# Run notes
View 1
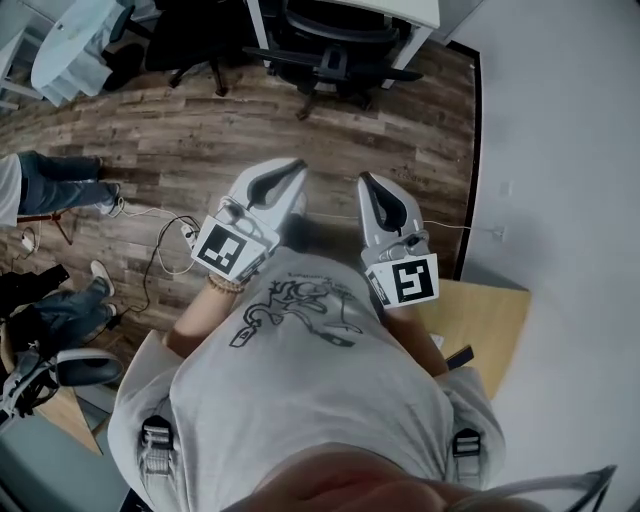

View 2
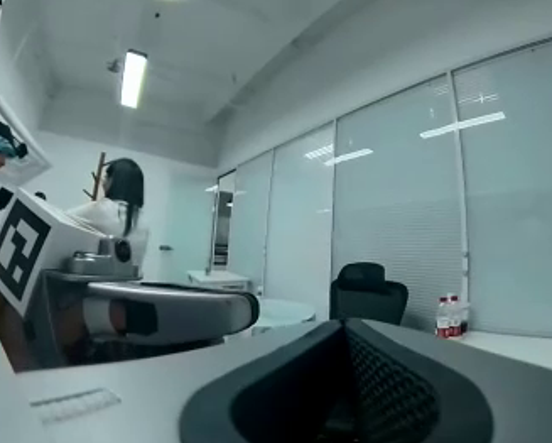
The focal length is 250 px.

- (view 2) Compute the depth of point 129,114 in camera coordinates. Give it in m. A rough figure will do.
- Around 3.8 m.
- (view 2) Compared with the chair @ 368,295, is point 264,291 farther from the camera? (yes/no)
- Yes.
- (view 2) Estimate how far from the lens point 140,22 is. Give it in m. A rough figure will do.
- Around 2.3 m.
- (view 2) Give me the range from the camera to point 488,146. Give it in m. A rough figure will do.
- Around 1.0 m.
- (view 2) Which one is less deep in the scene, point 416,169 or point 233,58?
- Point 416,169.
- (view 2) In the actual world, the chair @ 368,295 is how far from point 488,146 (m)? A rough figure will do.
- Around 1.0 m.
